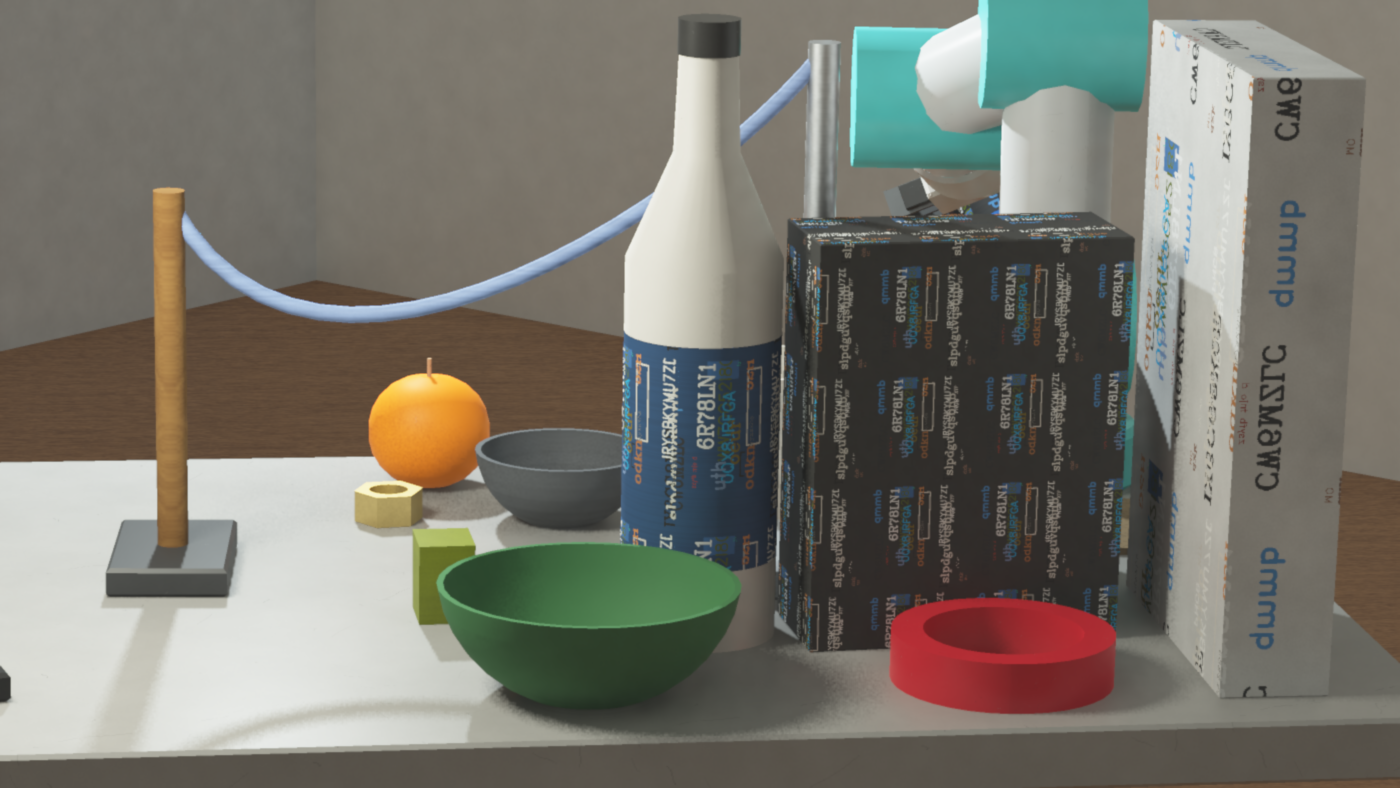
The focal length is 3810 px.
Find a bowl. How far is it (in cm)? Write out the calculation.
Location: (588, 599)
Opposite edges: (450, 626), (728, 626)
Span in pixels = 728 - 450 = 278 px
Actual span ~ 12.6 cm
Depth = focal length * actual span / span in pixels = 3810 * 12.6 / 278 = 172.7 cm
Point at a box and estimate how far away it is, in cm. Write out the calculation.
Location: (951, 417)
Opposite edges: (951, 599), (961, 215)
Span in pixels = sqrt((961 - 951)**2 + (599 - 215)**2) = 384 px
Actual span ~ 18.6 cm
Depth = focal length * actual span / span in pixels = 3810 * 18.6 / 384 = 184.5 cm
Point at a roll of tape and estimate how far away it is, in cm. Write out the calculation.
Location: (1002, 655)
Opposite edges: (890, 652), (1114, 659)
Span in pixels = sqrt((1114 - 890)**2 + (659 - 652)**2) = 224 px
Actual span ~ 10.4 cm
Depth = focal length * actual span / span in pixels = 3810 * 10.4 / 224 = 176.9 cm
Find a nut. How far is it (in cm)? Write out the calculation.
Location: (388, 504)
Opposite edges: (355, 504), (421, 504)
Span in pixels = 421 - 355 = 66 px
Actual span ~ 3.5 cm
Depth = focal length * actual span / span in pixels = 3810 * 3.5 / 66 = 202.0 cm
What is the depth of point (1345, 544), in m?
4.986
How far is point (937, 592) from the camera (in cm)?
184.0
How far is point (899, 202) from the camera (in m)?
2.394
